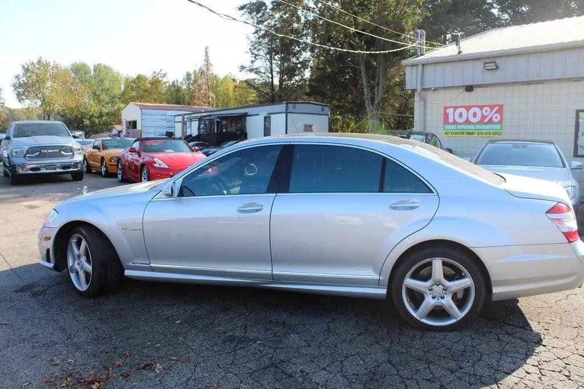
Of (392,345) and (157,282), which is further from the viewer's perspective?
(157,282)

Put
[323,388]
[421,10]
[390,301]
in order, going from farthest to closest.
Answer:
[421,10] > [390,301] > [323,388]

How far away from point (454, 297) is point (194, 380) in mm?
2045

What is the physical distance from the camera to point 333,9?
30.0 m

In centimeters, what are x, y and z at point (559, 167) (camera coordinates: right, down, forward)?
(438, -44, 797)

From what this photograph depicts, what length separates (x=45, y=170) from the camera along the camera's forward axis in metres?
14.0

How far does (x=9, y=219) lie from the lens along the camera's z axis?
8.96 m

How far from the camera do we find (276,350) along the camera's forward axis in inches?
139

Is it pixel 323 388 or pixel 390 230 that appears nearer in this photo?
pixel 323 388

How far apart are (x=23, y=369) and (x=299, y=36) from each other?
3447 cm

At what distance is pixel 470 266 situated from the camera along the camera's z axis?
3619mm

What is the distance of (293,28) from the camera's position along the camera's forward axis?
35.0 metres

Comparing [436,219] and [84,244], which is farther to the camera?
[84,244]

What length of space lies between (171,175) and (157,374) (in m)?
9.69

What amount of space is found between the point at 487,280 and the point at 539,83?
10.5 meters

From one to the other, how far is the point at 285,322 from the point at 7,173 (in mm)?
16021

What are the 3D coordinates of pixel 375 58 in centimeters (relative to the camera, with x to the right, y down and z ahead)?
(549, -893, 3189)

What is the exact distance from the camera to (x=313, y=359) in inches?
134

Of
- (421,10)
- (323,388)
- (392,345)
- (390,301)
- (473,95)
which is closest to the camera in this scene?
(323,388)

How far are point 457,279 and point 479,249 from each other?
30cm

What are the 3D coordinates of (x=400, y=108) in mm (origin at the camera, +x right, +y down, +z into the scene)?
(7901, -6275, 35500)

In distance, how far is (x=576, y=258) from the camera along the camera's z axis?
3582 millimetres

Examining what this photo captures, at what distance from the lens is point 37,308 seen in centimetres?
442
